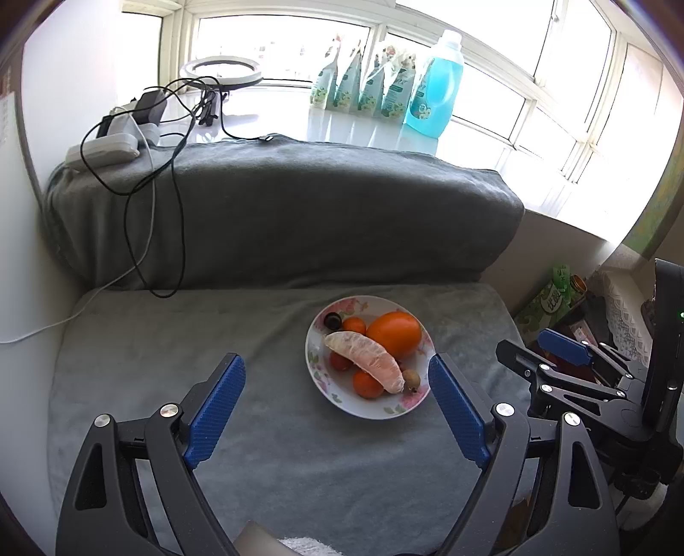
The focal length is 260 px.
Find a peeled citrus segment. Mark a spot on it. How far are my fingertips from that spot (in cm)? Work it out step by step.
Where the fingertips would meet: pixel (336, 353), depth ≈ 13.1 cm
Peeled citrus segment: pixel (367, 361), depth ≈ 29.4 cm
Forward = object depth − fingertip depth = 29.4 − 13.1 = 16.3 cm
Right of the fingertips ≈ 3.5 cm
Down from the fingertips ≈ 5.4 cm
Distance = √(forward² + right² + down²) = √(16.3² + 3.5² + 5.4²) = 17.5 cm
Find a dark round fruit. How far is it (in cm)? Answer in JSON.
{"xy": [332, 320], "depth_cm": 34.0}
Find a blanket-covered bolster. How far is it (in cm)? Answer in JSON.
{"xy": [277, 213], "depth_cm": 32.3}
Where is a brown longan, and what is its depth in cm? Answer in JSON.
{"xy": [411, 379], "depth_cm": 30.0}
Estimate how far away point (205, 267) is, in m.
0.366
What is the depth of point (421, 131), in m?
0.573
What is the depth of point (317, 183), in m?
0.302
